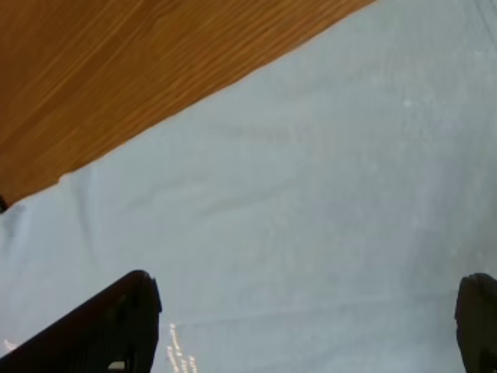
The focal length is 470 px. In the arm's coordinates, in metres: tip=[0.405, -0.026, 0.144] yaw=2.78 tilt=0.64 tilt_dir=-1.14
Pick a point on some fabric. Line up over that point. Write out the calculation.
Fabric: at (363, 178)
Spot straight below the gripper: (452, 198)
Gap right in the picture: about -0.047 m
Gap up in the picture: about 0.008 m
Picture right, in the arm's axes = (cos(yaw), sin(yaw)) = (cos(2.78), sin(2.78)) = (-0.935, 0.354)
Picture up, in the arm's axes = (-sin(yaw), cos(yaw)) = (-0.354, -0.935)
Move = gap right * picture right + gap up * picture up = -0.047 * (-0.935, 0.354) + 0.008 * (-0.354, -0.935) = (0.041, -0.024) m
Goal = tip + move = (0.405, -0.026) + (0.041, -0.024) = (0.446, -0.050) m
Length of the move = sqrt(0.041^2 + (-0.024)^2) = 0.048 m
Lined up already (within 0.02 m)? 0.048 >= 0.02, so no
